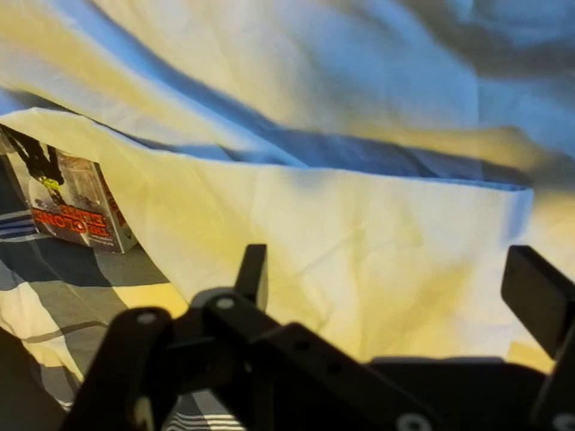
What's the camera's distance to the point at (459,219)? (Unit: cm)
~18.2 cm.
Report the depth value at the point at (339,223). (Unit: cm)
~21.0 cm.
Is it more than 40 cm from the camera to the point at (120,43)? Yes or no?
No.
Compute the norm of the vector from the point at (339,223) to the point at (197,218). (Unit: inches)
~4.0 in.
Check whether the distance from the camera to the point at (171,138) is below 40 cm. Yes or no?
Yes.
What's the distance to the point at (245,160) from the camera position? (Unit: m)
~0.217 m.
